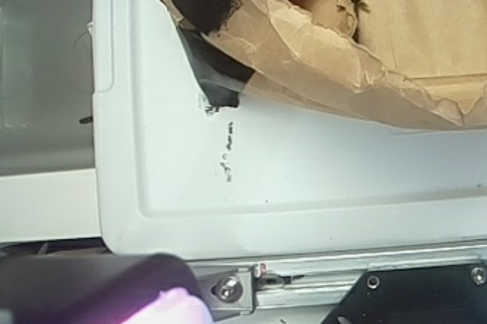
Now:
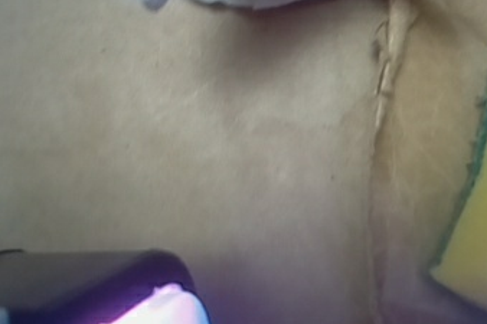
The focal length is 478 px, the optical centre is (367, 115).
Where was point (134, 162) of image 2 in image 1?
out of view
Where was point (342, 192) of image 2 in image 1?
out of view
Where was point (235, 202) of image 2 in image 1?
[482, 4]
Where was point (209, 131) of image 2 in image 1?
out of view
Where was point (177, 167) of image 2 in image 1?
out of view
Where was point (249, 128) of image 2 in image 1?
out of view
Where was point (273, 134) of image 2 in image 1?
out of view
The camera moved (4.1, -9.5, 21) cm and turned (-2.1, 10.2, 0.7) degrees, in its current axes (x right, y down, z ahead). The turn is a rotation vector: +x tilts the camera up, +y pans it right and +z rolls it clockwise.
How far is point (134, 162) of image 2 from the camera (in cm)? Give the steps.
In image 1: out of view, so can't triangulate
Depth by eye ≈ 8.3 cm
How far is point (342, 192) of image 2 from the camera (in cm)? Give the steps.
In image 1: out of view, so can't triangulate
Depth by eye ≈ 8.9 cm
